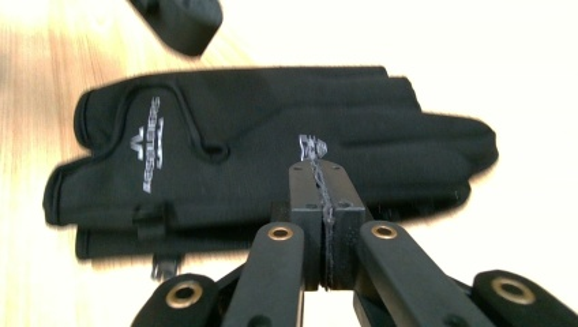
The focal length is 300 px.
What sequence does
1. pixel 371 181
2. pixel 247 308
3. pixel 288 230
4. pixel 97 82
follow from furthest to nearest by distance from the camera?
pixel 97 82 > pixel 371 181 > pixel 288 230 > pixel 247 308

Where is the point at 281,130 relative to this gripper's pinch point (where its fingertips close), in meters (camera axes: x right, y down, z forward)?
(-0.013, -0.026, 0.061)

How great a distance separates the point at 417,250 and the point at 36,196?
0.203 m

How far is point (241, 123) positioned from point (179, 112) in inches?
1.48

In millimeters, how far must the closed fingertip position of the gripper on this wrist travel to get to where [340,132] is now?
68

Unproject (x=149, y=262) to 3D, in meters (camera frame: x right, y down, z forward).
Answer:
(-0.065, 0.046, 0.137)

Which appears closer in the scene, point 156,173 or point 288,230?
point 288,230

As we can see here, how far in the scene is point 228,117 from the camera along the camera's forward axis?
6.94 inches

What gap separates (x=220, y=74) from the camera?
0.193m

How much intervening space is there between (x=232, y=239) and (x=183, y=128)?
7.1 centimetres

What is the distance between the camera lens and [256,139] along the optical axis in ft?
0.556

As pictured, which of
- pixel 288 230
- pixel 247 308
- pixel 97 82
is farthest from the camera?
pixel 97 82

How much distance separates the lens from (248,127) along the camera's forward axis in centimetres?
17.4

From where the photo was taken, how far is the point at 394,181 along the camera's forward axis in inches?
6.02

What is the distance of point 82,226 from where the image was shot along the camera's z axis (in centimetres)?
14.9

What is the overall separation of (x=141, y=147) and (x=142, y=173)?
0.058 ft

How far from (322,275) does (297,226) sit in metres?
0.017

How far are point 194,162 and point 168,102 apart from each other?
0.148ft

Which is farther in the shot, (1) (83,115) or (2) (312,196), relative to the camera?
(1) (83,115)

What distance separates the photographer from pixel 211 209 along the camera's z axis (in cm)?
13.9

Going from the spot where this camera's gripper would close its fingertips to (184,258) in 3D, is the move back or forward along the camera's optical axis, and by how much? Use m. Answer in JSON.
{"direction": "forward", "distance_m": 0.027}

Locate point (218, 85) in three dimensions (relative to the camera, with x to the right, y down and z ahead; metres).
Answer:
(-0.044, -0.050, 0.188)

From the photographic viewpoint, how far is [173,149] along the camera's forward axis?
16.4 cm

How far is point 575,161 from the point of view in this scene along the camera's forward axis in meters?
0.186

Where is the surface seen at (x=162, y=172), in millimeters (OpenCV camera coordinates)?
(-66, 5, 156)

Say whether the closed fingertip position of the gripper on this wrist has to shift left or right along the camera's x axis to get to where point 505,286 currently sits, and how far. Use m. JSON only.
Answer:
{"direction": "right", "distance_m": 0.031}

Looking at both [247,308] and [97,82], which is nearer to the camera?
[247,308]
